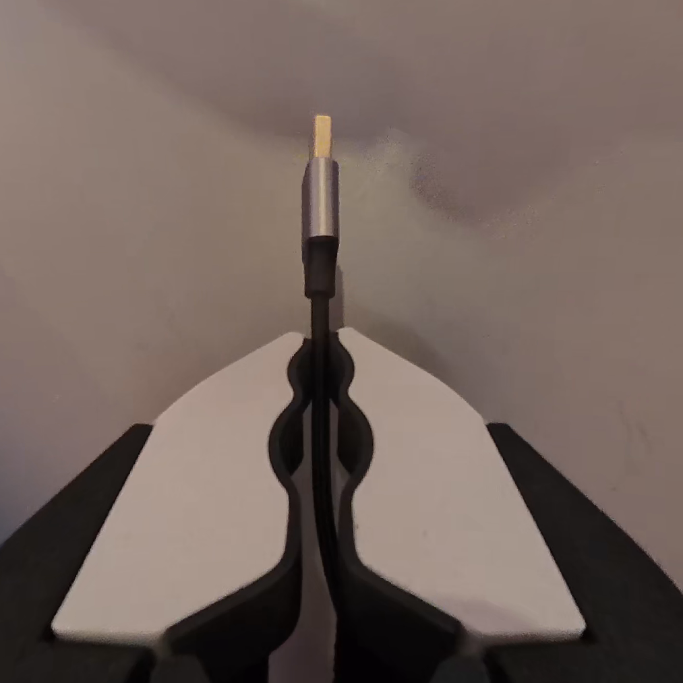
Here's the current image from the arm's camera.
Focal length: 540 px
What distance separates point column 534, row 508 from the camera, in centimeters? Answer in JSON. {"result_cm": 7.8}
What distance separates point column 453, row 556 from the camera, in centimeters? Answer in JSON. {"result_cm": 7.0}
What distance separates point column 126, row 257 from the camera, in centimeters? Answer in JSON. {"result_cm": 17.3}
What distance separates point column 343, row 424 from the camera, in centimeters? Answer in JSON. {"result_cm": 10.2}
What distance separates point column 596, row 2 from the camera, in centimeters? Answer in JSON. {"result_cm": 18.3}
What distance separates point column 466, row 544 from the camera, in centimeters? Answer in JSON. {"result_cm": 7.2}
